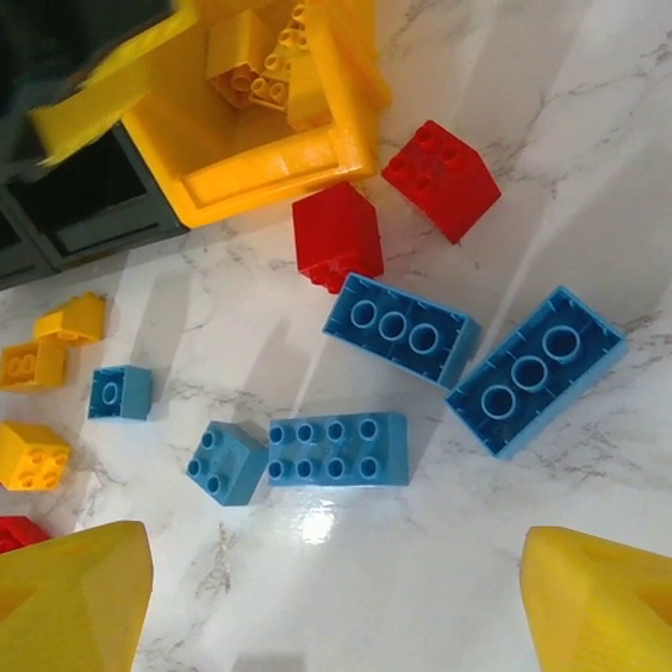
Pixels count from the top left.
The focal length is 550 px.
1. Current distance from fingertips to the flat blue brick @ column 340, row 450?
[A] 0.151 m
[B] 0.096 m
[A]
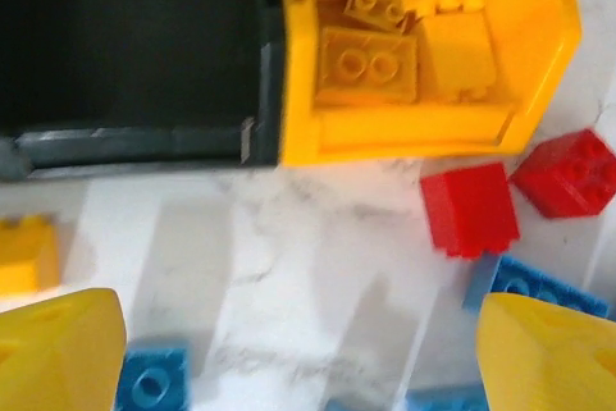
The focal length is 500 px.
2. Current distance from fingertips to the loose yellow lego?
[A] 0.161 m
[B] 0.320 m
[A]
